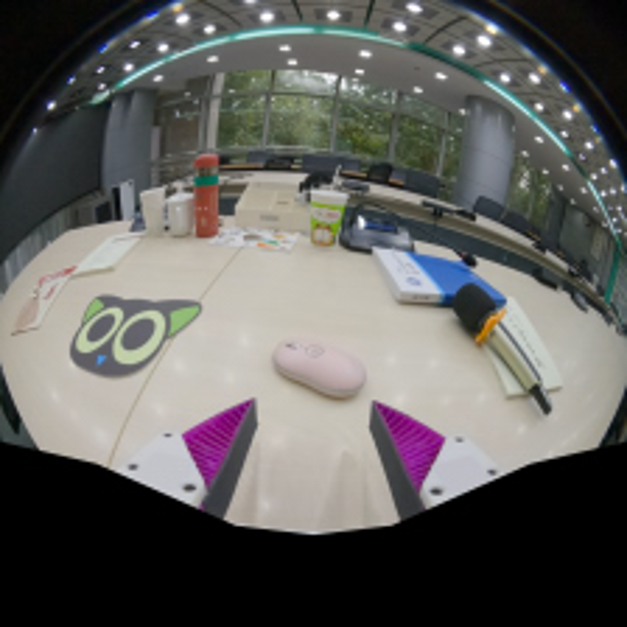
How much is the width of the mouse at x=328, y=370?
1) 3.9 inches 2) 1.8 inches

2)

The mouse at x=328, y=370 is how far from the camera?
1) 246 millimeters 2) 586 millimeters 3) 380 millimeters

1)

